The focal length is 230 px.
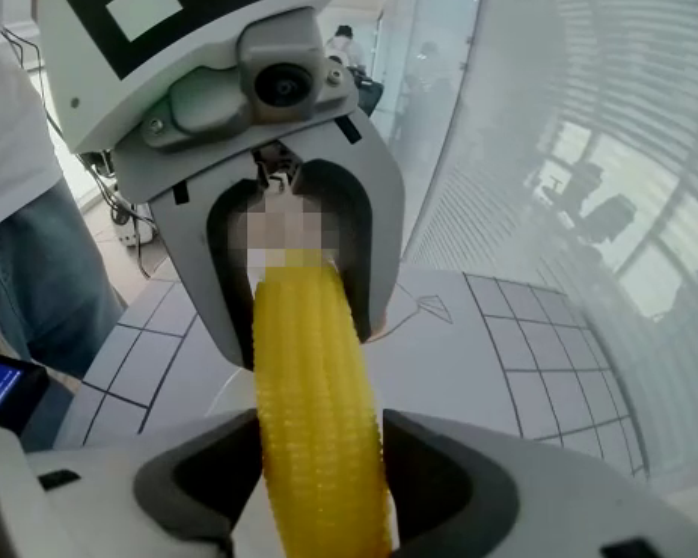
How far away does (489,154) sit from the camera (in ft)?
1.89

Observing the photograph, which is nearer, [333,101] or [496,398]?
[333,101]

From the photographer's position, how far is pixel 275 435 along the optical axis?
0.220 ft

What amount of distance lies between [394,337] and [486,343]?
0.324 ft

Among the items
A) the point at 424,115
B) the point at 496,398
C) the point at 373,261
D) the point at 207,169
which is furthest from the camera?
the point at 424,115

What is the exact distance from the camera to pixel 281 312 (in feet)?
0.33

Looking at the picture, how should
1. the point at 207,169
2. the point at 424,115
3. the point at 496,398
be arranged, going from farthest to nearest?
the point at 424,115 > the point at 496,398 > the point at 207,169

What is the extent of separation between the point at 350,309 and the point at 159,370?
0.17m

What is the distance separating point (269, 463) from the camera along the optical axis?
61 mm

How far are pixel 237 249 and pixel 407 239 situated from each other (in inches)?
47.79

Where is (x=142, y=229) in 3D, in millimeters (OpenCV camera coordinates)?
(-1376, -371, 1169)

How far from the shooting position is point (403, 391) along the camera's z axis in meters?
0.16

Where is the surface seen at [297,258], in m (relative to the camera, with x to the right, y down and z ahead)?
(-0.027, -0.011, 0.120)

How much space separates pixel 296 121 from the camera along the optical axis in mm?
79

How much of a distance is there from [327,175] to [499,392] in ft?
0.70

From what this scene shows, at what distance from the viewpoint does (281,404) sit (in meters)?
0.07

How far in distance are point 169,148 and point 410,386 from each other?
20.4 centimetres

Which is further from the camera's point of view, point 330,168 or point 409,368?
point 409,368

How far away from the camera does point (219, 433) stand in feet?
0.19

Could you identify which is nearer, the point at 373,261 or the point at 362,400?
the point at 362,400

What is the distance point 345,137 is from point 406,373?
0.549ft

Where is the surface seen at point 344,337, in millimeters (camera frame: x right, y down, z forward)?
(-2, 26, 98)

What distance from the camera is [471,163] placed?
2.200 ft
